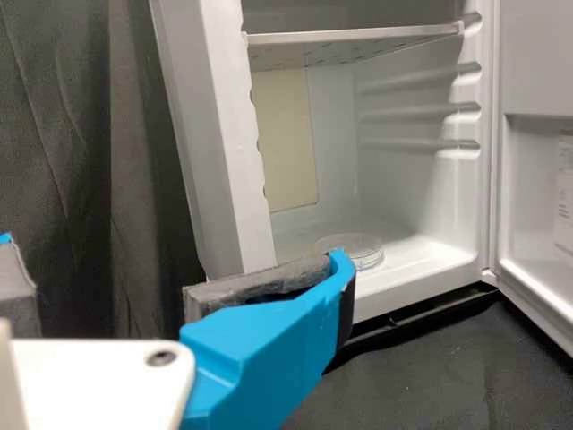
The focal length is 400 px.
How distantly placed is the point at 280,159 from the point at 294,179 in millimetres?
40

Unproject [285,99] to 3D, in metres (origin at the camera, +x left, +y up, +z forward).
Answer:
(-0.002, 0.172, 0.622)

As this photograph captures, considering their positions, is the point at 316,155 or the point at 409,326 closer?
the point at 409,326

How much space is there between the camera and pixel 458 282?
45.1 cm

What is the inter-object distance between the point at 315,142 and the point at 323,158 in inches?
1.16

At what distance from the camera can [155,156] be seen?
0.80m

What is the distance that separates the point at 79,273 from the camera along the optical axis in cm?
83.0

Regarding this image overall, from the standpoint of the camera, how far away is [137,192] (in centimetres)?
80.6

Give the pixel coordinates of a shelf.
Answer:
(349,45)

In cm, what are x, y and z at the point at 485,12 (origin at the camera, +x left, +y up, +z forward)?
(-19.3, 19.0, 38.7)

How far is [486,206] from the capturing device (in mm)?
438

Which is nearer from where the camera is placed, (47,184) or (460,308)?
(460,308)

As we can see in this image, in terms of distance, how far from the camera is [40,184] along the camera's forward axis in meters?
0.79

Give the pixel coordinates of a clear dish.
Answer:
(359, 250)

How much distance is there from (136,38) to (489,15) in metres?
0.61

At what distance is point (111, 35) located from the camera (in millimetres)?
758

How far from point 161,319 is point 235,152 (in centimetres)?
61.8

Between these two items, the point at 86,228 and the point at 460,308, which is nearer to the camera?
the point at 460,308

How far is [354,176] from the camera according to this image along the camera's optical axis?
69.6 centimetres
